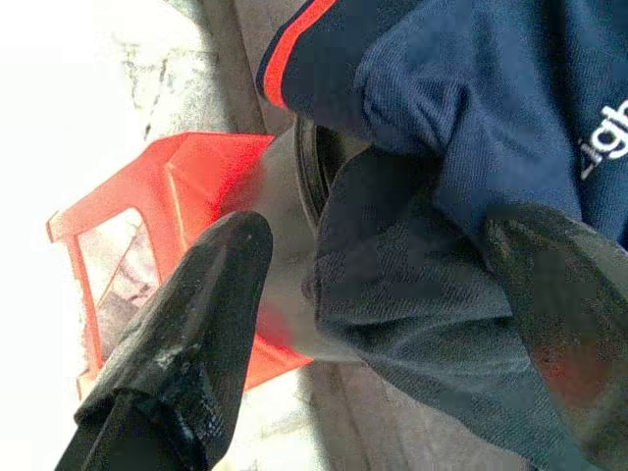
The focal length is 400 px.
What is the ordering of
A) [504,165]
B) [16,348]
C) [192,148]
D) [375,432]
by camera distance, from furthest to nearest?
[375,432], [16,348], [192,148], [504,165]

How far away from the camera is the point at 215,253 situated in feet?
0.243

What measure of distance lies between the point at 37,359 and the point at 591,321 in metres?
0.728

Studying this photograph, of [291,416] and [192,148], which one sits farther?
[291,416]

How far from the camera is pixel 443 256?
11.1 centimetres

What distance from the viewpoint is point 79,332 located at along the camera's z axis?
2.083ft

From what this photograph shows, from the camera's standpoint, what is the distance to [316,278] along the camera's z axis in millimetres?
153

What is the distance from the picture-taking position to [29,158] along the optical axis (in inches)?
26.36

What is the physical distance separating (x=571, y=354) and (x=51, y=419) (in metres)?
0.724

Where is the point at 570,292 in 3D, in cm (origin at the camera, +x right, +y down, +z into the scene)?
(4.6, 1.2, 7.2)

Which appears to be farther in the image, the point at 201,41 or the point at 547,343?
the point at 201,41

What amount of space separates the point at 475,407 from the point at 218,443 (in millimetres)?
110

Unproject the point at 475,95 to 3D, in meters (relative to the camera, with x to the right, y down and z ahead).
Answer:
(0.041, -0.035, 0.104)

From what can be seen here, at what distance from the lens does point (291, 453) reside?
80.9cm

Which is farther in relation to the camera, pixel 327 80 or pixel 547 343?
pixel 327 80

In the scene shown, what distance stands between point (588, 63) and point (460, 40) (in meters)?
0.035

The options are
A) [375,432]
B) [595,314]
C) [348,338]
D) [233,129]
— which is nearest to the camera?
[595,314]

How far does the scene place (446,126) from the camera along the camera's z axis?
3.96 inches

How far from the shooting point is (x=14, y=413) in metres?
0.561

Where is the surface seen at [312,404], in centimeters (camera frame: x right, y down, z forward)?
(-1.2, 38.9, 87.3)

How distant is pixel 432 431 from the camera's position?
1.982 ft

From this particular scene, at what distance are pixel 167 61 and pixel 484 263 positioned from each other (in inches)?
36.94

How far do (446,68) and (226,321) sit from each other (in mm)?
85
